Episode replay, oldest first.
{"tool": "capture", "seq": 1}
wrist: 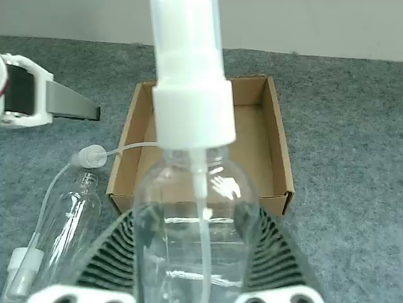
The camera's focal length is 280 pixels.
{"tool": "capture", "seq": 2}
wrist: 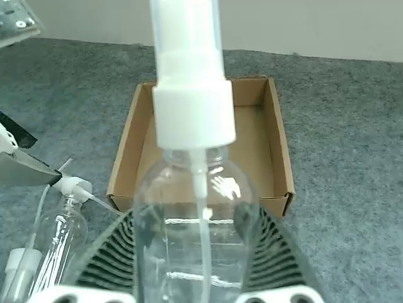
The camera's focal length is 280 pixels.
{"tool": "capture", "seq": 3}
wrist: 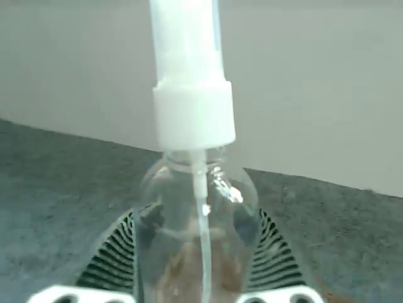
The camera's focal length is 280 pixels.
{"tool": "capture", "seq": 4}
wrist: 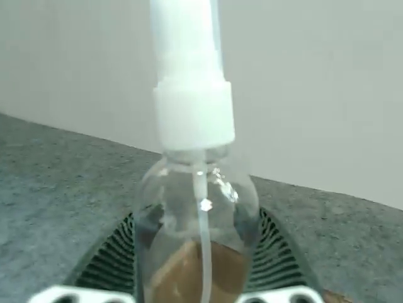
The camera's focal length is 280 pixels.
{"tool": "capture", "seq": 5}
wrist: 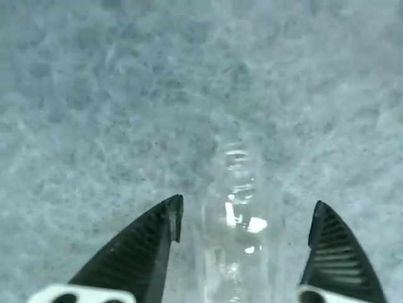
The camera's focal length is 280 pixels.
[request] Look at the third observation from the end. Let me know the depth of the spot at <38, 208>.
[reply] 35.1 cm from the camera.
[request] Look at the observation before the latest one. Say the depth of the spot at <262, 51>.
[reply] Maybe 26.7 cm.
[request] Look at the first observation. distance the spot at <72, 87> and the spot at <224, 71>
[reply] Straight line: 21.5 cm.
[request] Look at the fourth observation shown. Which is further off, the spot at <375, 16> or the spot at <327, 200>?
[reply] That would be the spot at <327, 200>.
